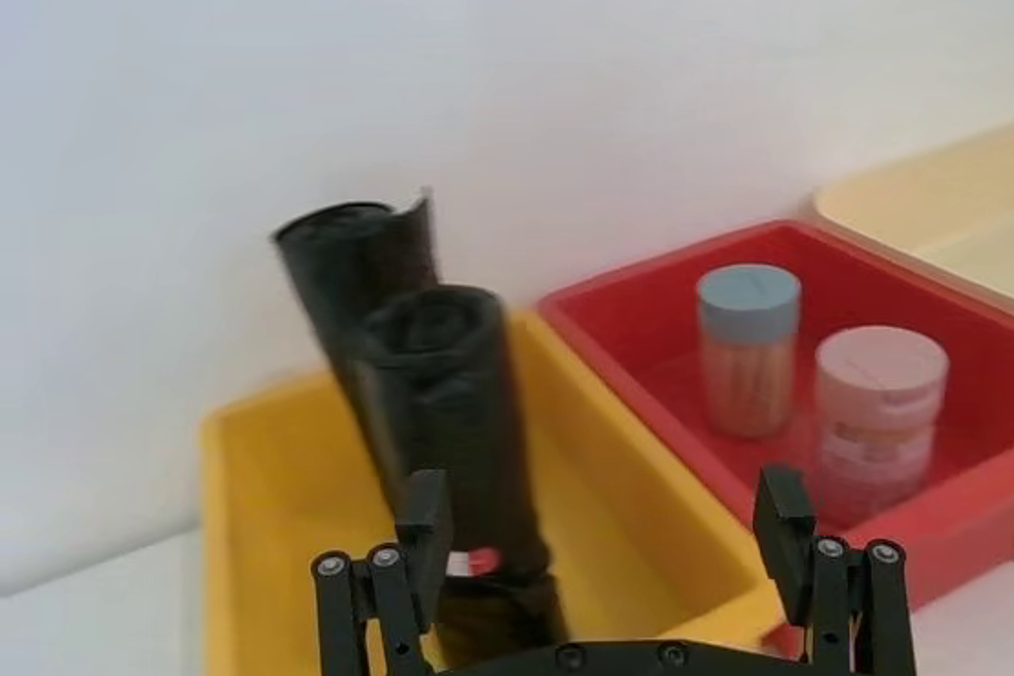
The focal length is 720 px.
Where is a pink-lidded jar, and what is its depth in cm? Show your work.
Pixel: (879, 373)
Edge pixels: (820, 424), (935, 425)
Size in the image = √((935 − 820)² + (425 − 424)²) = 115 px
Physical size ≈ 4.5 cm
Distance from the camera = focal length × physical size ÷ size in the image = 720 × 4.5 ÷ 115 = 28.2 cm
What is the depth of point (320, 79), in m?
0.328
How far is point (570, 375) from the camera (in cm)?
34.4
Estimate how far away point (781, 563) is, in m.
0.152
